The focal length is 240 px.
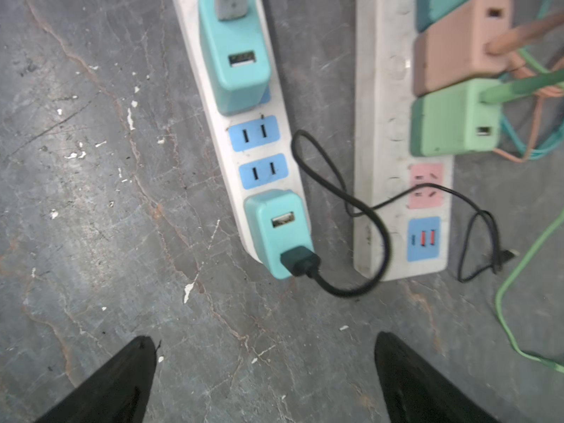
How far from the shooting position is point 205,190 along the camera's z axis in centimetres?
17.7

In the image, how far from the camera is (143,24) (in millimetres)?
151

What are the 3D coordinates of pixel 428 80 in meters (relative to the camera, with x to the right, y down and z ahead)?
(0.102, -0.086, 0.174)

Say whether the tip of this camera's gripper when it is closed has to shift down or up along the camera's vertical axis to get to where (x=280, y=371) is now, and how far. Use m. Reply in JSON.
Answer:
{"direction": "down", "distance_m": 0.087}

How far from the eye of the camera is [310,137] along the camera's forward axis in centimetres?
19.9

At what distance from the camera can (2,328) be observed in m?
0.145

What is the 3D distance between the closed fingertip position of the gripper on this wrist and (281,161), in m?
0.106

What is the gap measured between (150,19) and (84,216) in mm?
134

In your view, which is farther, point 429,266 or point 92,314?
point 429,266

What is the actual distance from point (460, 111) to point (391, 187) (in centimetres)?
6.1

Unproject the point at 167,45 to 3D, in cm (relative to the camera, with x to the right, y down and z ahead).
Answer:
(-8.0, -10.8, 15.7)

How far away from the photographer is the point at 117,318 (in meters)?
0.168

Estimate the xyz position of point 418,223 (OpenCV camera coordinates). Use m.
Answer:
(0.113, 0.010, 0.207)

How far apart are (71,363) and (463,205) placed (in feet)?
1.227

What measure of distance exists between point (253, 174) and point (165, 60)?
9.7 cm

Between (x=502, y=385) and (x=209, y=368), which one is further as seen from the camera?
(x=502, y=385)

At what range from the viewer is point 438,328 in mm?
273

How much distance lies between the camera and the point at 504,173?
10.82 inches

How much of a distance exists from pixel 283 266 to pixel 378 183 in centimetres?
10.7

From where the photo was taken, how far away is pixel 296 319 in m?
0.216

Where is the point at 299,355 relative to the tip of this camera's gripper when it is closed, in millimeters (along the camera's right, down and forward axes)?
(24, 75, 128)

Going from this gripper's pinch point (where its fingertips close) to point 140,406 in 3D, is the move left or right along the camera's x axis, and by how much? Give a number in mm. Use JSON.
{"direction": "left", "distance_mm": 41}

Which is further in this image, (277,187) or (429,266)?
(429,266)

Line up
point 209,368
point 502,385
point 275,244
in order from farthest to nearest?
point 502,385
point 209,368
point 275,244

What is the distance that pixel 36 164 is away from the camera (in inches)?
5.56

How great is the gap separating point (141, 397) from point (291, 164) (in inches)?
5.35

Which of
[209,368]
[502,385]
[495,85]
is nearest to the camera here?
[495,85]
